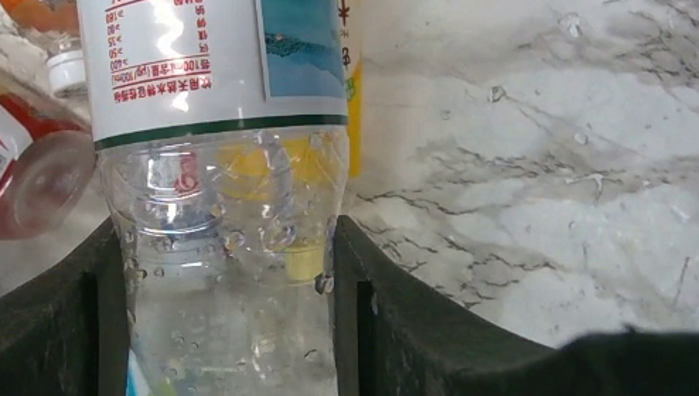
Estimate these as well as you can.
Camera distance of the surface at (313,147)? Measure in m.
approximately 0.126 meters
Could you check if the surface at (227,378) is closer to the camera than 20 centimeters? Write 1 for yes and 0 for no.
1
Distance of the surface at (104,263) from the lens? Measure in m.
approximately 0.105 meters
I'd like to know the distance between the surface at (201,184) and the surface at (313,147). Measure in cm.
approximately 2.4 centimeters
